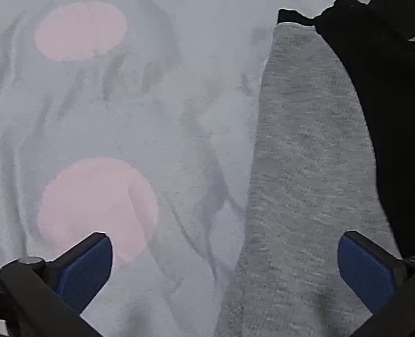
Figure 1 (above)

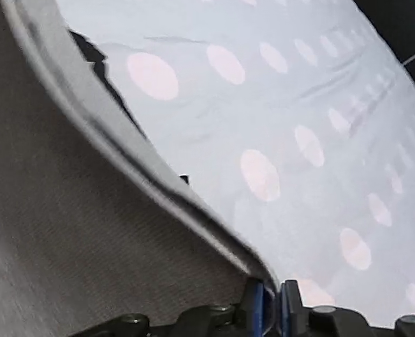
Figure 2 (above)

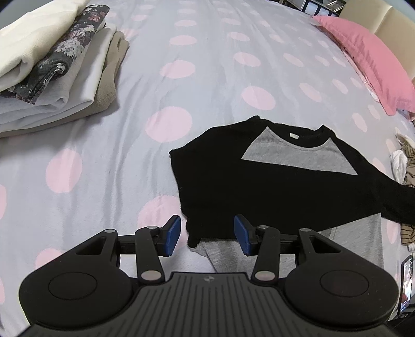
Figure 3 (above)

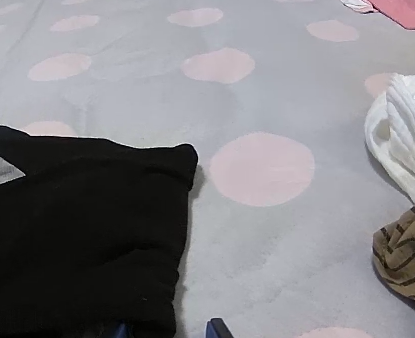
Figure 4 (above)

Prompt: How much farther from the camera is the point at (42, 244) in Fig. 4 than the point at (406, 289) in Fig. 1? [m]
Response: 0.104

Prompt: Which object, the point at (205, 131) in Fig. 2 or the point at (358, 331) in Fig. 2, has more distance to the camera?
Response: point at (205, 131) in Fig. 2

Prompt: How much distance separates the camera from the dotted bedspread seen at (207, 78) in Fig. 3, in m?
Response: 0.354

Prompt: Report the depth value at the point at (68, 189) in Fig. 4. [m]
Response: 0.210

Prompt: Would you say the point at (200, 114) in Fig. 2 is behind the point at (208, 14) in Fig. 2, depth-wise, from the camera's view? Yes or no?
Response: No

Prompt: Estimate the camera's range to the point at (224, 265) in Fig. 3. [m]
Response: 0.214

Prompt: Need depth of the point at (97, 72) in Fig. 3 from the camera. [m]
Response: 0.241

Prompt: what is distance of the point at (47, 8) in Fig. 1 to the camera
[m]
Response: 0.313

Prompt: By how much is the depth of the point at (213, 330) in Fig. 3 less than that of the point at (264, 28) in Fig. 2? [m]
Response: 0.696

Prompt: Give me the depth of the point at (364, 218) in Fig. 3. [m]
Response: 0.272

